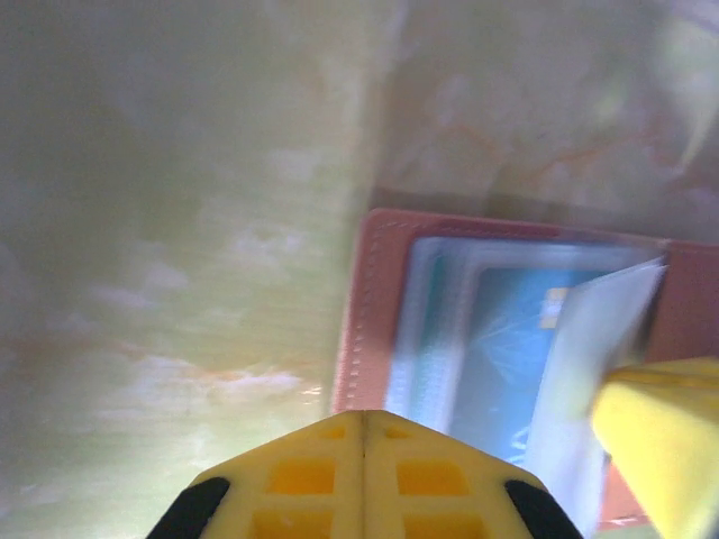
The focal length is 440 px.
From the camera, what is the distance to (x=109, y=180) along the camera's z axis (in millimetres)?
77

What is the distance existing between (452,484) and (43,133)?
8.8 centimetres

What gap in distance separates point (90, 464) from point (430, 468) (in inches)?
2.72

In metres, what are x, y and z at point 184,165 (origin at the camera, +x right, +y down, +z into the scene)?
(-0.032, -0.019, 0.082)

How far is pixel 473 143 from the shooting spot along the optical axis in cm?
10.5

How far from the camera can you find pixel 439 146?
10.2 cm

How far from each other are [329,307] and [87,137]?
0.187ft

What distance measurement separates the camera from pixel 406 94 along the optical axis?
0.096 m

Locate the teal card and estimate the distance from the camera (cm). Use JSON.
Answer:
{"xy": [506, 337], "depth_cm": 11.6}

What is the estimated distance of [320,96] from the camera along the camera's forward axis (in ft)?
0.289

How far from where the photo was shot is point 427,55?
0.312 feet

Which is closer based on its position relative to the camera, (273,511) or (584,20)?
(273,511)

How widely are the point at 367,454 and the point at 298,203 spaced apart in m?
0.050

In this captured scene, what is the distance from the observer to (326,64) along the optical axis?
0.286 feet

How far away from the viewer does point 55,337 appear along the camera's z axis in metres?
0.080

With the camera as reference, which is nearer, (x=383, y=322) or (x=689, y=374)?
(x=383, y=322)

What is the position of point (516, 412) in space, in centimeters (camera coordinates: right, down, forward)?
(4.4, 4.0, 12.2)

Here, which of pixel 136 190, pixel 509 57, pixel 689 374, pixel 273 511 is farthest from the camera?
pixel 689 374
